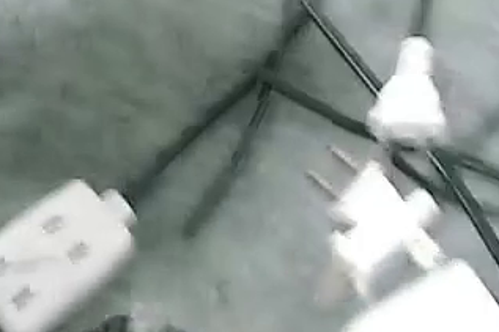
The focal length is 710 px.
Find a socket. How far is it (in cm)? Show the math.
Location: (48, 263)
Edge pixels: (21, 214), (88, 295)
Apparent size = √((88 − 21)² + (295 − 214)²) = 105 px
True size ≈ 3.5 cm
Depth = focal length × true size / apparent size = 710 × 3.5 / 105 = 23.7 cm
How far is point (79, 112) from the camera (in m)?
0.279
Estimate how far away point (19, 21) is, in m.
0.291
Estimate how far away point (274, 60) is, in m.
0.279
